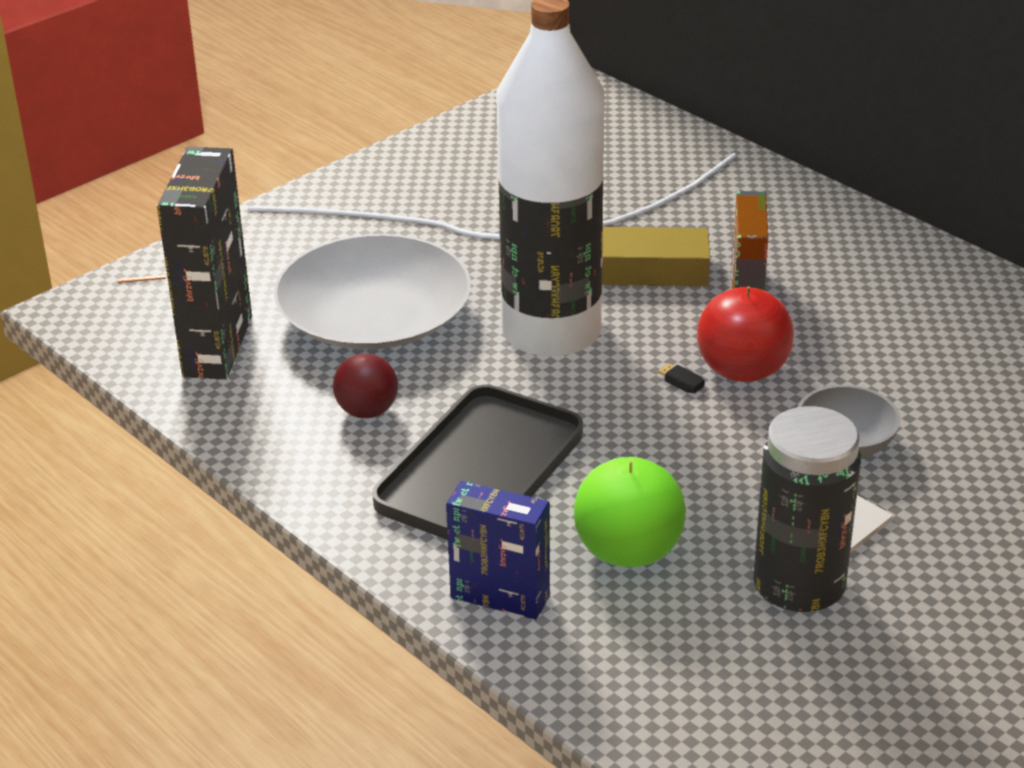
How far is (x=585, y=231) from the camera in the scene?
160.2 centimetres

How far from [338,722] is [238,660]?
0.19 m

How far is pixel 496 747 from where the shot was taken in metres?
2.53

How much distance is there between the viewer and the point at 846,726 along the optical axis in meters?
1.31

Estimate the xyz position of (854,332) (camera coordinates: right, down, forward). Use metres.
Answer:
(0.301, -0.045, 1.687)

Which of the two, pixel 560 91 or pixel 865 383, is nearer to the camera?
pixel 560 91

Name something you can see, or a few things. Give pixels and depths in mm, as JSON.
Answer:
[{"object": "plug", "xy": [682, 378], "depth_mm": 1620}, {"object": "box", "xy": [499, 549], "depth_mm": 1372}]

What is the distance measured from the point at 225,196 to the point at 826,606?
603 mm

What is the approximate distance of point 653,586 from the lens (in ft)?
4.68

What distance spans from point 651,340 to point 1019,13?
0.42m

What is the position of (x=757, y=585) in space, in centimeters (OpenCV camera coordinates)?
(18.1, 14.8, 141.1)

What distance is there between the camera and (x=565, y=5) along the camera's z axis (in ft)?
4.97

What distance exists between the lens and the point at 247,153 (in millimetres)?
3805

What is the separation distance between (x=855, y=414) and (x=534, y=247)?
0.981 feet

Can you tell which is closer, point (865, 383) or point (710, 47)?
point (865, 383)

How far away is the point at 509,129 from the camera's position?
1.55 meters

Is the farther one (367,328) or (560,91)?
(367,328)

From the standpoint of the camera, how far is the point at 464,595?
141.3 cm
